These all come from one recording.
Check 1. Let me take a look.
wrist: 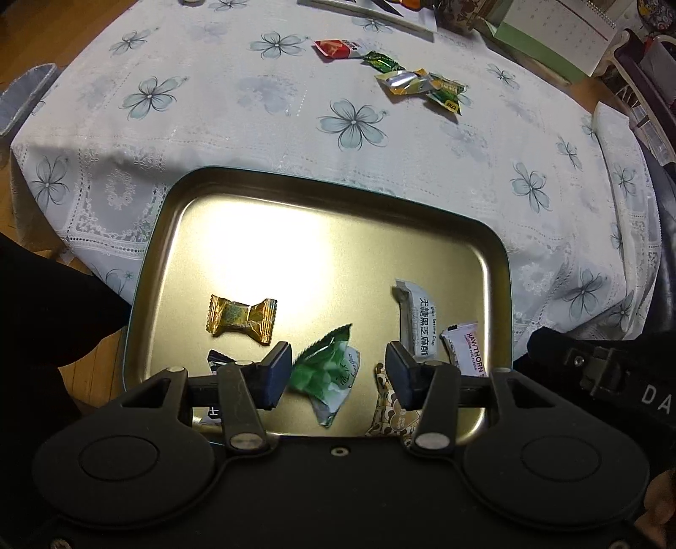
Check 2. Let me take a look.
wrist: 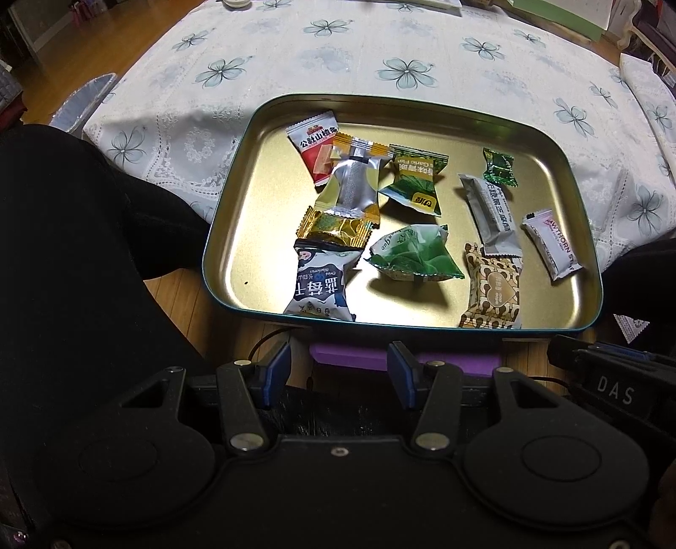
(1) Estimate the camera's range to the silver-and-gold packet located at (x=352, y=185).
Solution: About 23.9 cm
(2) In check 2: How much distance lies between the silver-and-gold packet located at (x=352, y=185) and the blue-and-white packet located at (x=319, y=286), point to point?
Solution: About 8.8 cm
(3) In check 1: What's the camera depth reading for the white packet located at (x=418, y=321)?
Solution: About 24.3 cm
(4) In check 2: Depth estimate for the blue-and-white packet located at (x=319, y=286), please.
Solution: About 20.6 cm
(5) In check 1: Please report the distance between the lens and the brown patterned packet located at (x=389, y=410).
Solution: About 22.1 cm
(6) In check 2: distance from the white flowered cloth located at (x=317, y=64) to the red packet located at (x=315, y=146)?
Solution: About 17.3 cm
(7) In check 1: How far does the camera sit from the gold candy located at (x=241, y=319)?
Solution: About 22.5 cm
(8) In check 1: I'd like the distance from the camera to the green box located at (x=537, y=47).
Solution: About 42.2 cm
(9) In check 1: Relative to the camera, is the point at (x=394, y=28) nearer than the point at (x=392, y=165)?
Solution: No
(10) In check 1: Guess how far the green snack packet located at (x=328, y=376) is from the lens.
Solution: About 22.0 cm
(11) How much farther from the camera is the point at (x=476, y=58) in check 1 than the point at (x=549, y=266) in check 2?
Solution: 21.5 cm
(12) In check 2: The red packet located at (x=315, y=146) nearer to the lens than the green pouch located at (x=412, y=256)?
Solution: No
